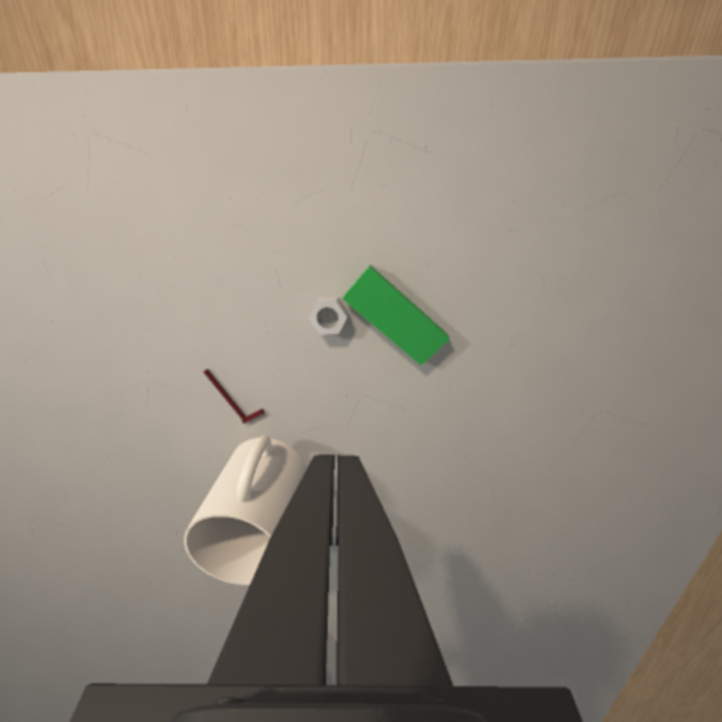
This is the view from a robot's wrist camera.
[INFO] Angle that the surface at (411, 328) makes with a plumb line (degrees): 90°
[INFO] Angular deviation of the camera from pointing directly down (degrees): 24°
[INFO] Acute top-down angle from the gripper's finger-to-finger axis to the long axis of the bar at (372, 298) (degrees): 38°
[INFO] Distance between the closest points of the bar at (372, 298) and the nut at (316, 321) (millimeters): 4 mm
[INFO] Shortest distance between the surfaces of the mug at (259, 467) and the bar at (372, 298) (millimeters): 128 mm
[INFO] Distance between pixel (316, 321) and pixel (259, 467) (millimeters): 134 mm
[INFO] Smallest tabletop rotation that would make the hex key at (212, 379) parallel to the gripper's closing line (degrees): 56°
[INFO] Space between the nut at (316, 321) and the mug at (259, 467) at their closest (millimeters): 98 mm
